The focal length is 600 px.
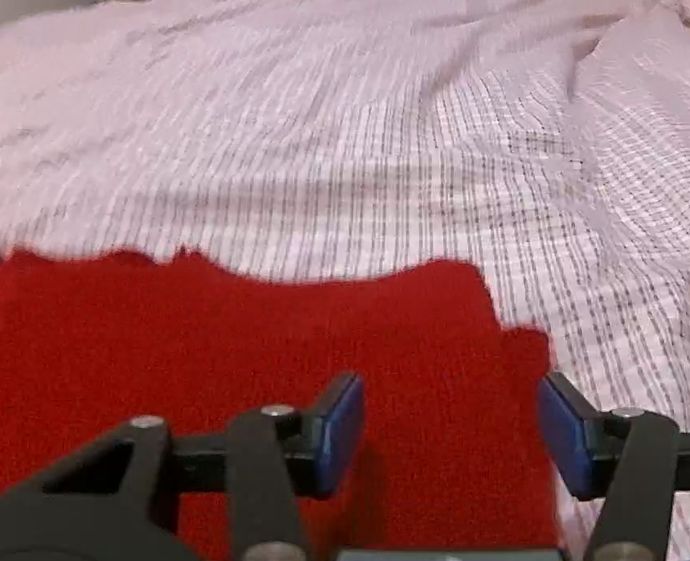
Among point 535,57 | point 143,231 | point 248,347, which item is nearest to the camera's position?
point 248,347

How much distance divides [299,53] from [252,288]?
0.45 m

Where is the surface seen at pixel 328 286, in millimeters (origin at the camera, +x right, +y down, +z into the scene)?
(-8, 3, 274)

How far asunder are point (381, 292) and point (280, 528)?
19.9cm

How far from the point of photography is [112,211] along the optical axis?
1.166ft

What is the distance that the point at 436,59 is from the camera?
56.7 centimetres

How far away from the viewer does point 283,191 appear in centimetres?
34.3

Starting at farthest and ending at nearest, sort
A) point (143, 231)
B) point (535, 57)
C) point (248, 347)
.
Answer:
point (535, 57) > point (143, 231) > point (248, 347)

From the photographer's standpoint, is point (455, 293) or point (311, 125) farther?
point (311, 125)

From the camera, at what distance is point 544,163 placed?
13.96 inches

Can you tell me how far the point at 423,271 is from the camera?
10.82 inches

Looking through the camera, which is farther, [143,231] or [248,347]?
[143,231]

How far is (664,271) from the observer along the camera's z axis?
9.74 inches

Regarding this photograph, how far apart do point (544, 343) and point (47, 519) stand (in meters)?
0.19

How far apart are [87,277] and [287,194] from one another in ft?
0.40

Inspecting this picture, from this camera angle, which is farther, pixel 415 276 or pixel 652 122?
pixel 652 122

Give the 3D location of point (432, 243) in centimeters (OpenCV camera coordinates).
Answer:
(4.4, -1.9, 30.2)

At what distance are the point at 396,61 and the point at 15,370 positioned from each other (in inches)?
18.43

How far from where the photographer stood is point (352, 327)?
0.24 m

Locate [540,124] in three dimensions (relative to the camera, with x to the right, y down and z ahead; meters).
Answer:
(0.140, -0.114, 0.408)

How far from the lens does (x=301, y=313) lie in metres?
0.25

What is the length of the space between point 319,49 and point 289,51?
1.38 inches

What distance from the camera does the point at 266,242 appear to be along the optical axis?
320mm
